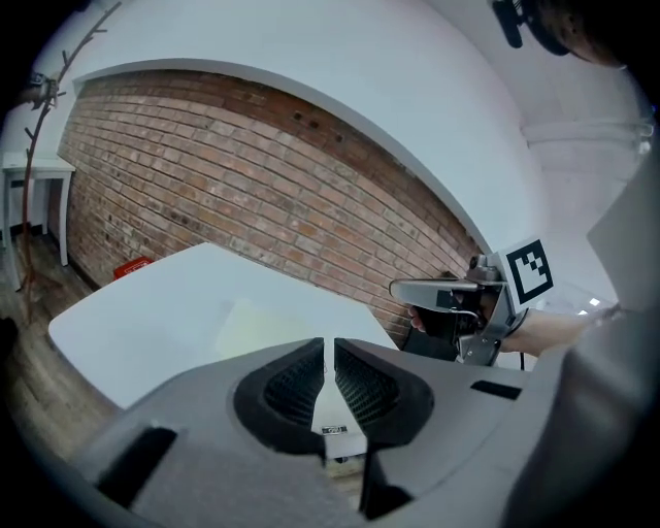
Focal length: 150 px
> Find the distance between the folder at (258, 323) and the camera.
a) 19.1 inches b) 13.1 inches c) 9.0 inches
b
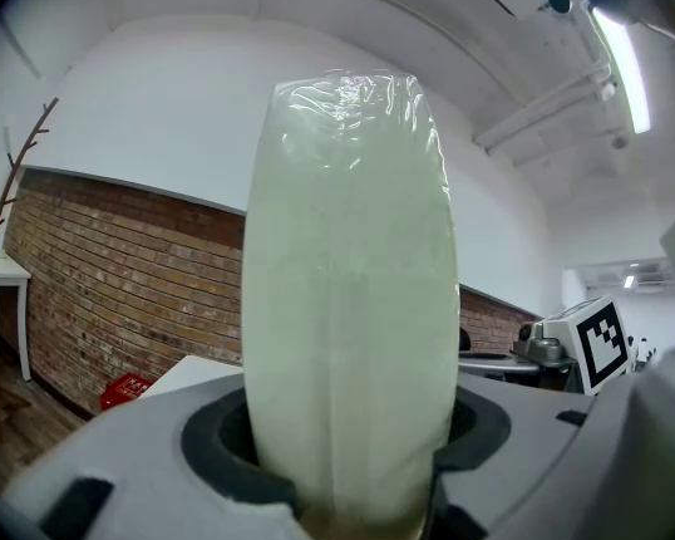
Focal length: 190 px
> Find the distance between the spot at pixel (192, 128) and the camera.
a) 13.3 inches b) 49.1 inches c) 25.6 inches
c
